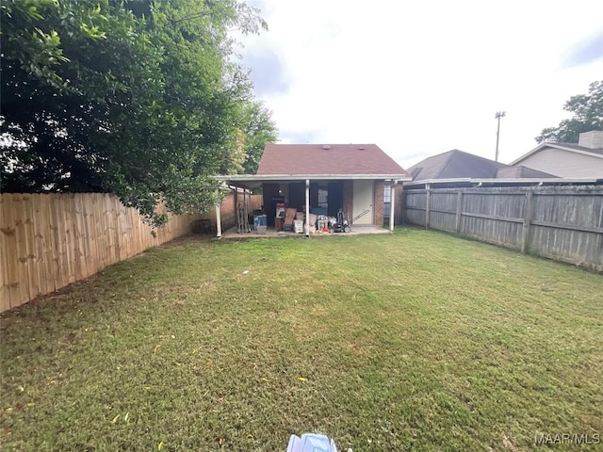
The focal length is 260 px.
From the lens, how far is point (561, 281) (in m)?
4.69

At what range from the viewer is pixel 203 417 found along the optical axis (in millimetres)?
1908

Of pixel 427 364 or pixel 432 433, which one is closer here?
pixel 432 433

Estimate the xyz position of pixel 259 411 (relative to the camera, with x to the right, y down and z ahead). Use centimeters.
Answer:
(-32, 141, 197)

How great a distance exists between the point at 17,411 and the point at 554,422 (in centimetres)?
393

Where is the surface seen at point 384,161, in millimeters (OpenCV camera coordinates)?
(4099, -3172, 12750)

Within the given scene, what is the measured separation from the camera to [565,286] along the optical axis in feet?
14.5

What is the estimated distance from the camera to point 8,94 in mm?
3328

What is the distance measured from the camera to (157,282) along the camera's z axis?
15.7 ft

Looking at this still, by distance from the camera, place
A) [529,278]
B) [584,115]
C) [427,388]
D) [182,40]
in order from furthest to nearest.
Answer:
[584,115] > [529,278] > [182,40] > [427,388]

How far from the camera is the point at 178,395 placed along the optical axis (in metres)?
2.13

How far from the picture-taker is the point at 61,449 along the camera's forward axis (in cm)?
166

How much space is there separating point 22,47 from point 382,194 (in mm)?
11700

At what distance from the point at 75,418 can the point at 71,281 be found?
3.62 meters

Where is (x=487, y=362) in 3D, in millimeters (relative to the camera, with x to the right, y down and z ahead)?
(1803, 1319, 2514)

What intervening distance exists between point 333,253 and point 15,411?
5851 millimetres

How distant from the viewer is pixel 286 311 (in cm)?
363

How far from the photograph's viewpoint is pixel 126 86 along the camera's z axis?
125 inches

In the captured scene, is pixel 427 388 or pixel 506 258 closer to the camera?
pixel 427 388

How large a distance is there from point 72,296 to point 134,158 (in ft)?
7.74

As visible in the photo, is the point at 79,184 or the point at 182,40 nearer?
the point at 182,40

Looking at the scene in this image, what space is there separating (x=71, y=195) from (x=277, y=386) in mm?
4992

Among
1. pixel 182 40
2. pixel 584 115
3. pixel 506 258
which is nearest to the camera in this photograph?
pixel 182 40
